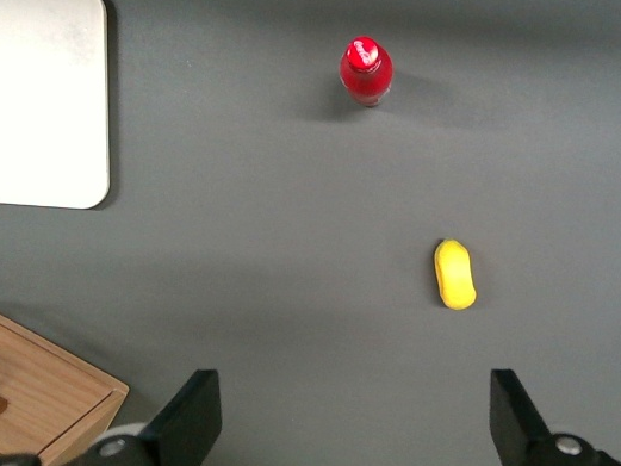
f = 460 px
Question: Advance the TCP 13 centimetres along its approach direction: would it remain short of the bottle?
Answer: Yes

